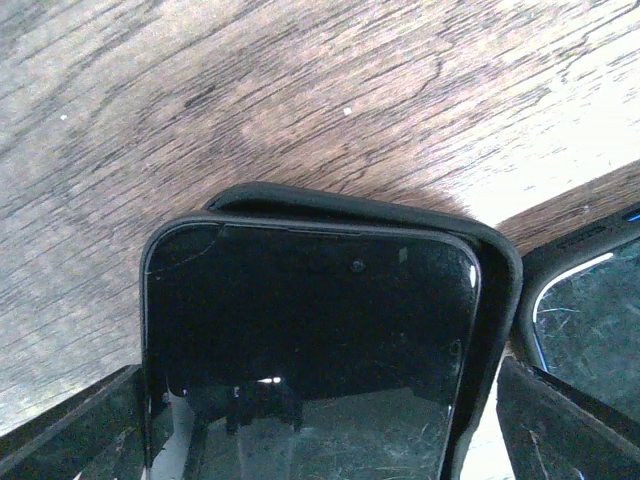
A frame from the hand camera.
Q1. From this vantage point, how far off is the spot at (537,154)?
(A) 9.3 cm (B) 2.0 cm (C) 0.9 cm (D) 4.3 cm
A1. A

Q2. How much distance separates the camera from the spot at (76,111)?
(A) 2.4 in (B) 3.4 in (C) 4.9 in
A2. B

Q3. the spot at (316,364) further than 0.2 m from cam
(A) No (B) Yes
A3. A

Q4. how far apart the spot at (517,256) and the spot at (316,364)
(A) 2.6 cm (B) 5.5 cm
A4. B

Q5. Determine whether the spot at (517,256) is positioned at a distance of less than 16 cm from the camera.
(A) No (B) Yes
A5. B

